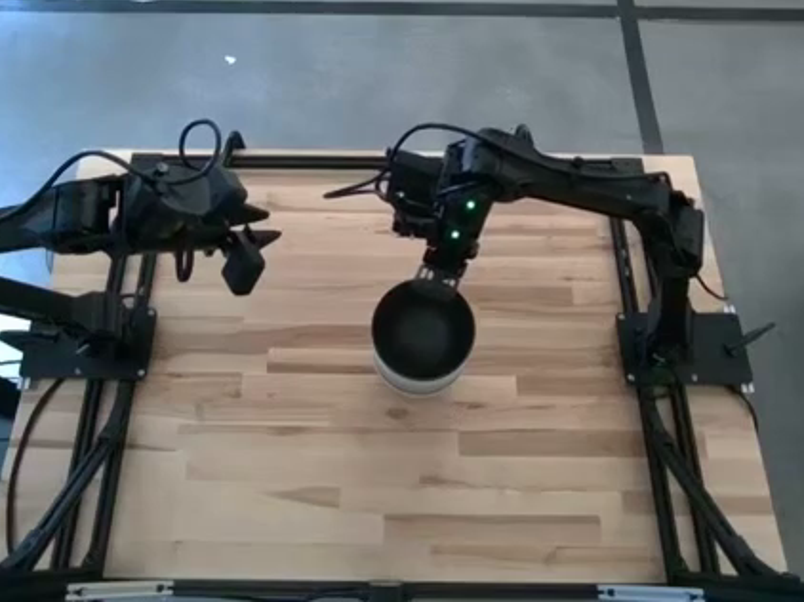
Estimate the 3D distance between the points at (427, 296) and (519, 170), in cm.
20.5
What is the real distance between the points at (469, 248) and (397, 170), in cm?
15.5
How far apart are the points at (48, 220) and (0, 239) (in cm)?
6.0
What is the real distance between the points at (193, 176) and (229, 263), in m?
0.127
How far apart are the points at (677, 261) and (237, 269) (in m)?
0.509
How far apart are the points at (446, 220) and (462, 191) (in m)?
0.092
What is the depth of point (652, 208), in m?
0.650
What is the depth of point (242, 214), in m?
0.816
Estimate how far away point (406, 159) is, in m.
0.712
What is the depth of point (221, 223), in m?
0.733
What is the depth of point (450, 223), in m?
0.760
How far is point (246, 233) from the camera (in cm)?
76.0
